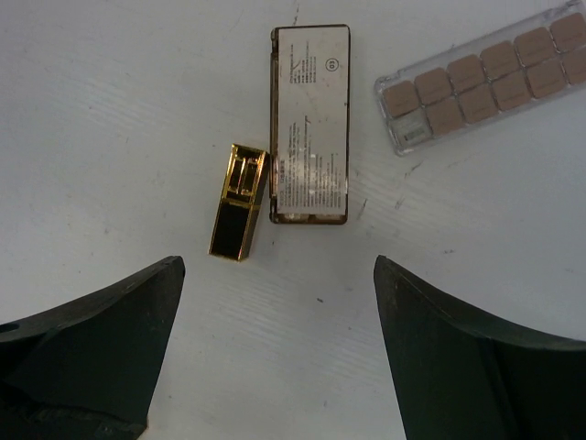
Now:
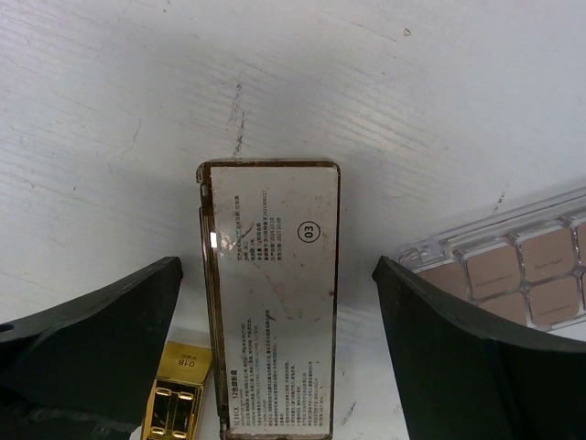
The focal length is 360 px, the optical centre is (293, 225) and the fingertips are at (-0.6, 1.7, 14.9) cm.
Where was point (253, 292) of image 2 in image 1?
[298, 104]
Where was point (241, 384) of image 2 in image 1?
[286, 171]
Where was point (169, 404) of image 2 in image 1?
[242, 168]
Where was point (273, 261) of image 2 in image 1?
[311, 83]
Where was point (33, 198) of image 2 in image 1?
[177, 58]
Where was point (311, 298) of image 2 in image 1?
[333, 107]
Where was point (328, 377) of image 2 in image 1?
[343, 166]
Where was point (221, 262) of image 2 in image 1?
[280, 84]
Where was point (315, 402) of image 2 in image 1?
[335, 187]
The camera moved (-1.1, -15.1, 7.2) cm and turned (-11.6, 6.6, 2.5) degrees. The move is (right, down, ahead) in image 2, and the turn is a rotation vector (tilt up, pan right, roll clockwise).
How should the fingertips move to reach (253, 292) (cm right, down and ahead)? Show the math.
In image 1: (298, 104)
Lens distortion: small
Corrected for the turn = (298, 104) rotated by (11.6, -6.6, -2.5) degrees = (247, 15)
Disparity in y = 15 − 292 = -277 px
Pixels from centre = 15 − 225 = -210 px
Depth = (focal length × move down − pixels from centre × move ahead) / disparity = (360 × (-15.1) − (-210) × 7.2) / (-277) = (-5436 − (-1512)) / (-277) = -3924 / (-277) = 14.2 cm
Right of the camera = (x − centre x) × depth / focal length = (253 − 293) × 14.2 / 360 = -1.6 cm
Down from the camera = (y − centre y) × depth / focal length = (292 − 225) × 14.2 / 360 = 2.6 cm
Offset = (right, down, depth) − fingertips = (-1.6, 2.6, 14.2) − (-0.6, 1.7, 14.9) = (-1.0, 0.9, -0.7) cm
Between the fingers? yes
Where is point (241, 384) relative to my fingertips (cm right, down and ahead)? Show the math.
In image 1: (286, 171)
Lens distortion: small
Corrected for the turn = (286, 171) rotated by (11.6, -6.6, -2.5) degrees = (238, 93)
Disparity in y = 93 − 384 = -291 px
Pixels from centre = 93 − 225 = -132 px
Depth = (focal length × move down − pixels from centre × move ahead) / disparity = (360 × (-15.1) − (-132) × 7.2) / (-291) = (-5436 − (-950.4)) / (-291) = -4485.6 / (-291) = 15.4 cm
Right of the camera = (x − centre x) × depth / focal length = (241 − 293) × 15.4 / 360 = -2.2 cm
Down from the camera = (y − centre y) × depth / focal length = (384 − 225) × 15.4 / 360 = 6.8 cm
Offset = (right, down, depth) − fingertips = (-2.2, 6.8, 15.4) − (-0.6, 1.7, 14.9) = (-1.6, 5.1, 0.5) cm
Between the fingers? no
